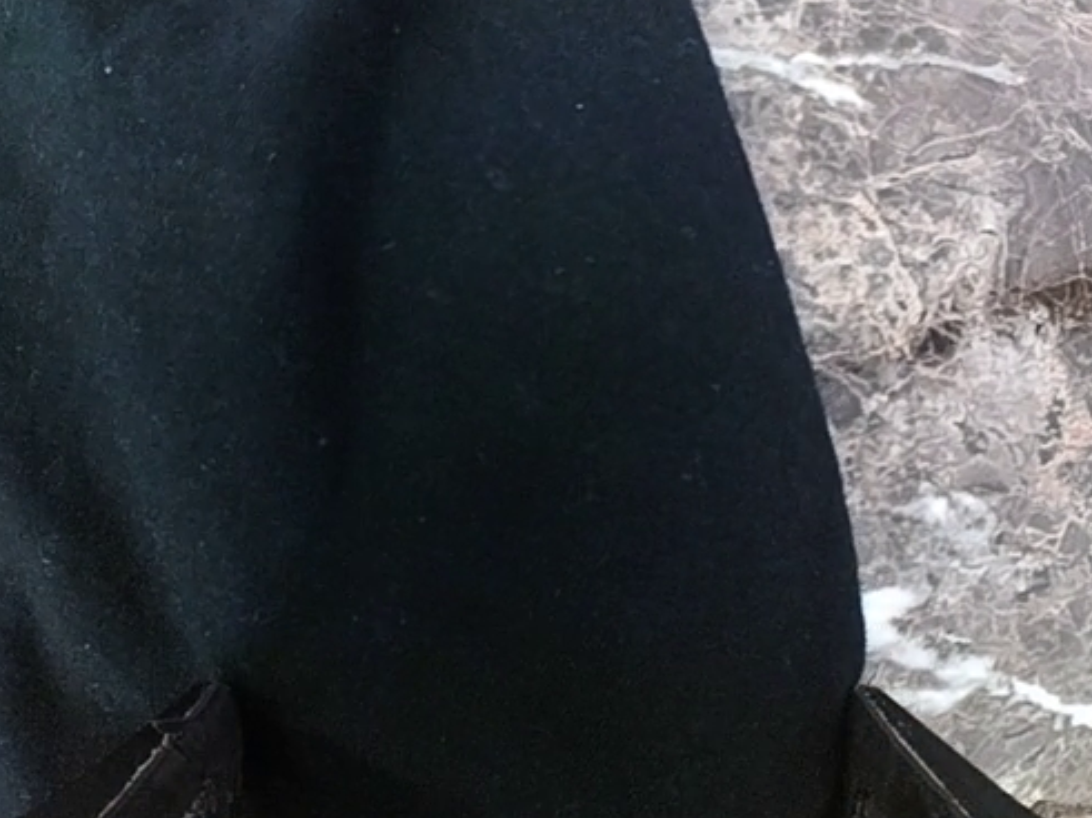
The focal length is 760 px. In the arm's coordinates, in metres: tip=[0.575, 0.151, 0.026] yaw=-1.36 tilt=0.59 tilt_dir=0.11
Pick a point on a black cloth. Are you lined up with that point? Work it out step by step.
Black cloth: pixel (401, 372)
Spot straight below the gripper: (538, 736)
Offset right in the image ~ -0.018 m
Offset up in the image ~ 0.050 m
Image right, in the arm's axes = (cos(yaw), sin(yaw)) = (cos(-1.36), sin(-1.36)) = (0.209, -0.978)
Image up, in the arm's axes = (-sin(yaw), cos(yaw)) = (0.978, 0.209)
Move = offset right * image right + offset up * image up = -0.018 * (0.209, -0.978) + 0.050 * (0.978, 0.209) = (0.045, 0.028) m
Goal = tip + move = (0.575, 0.151) + (0.045, 0.028) = (0.620, 0.179) m
Length of the move = sqrt(0.045**2 + 0.028**2) = 0.053 m
Lined up (within 0.02 m)? 0.053 >= 0.02, so no
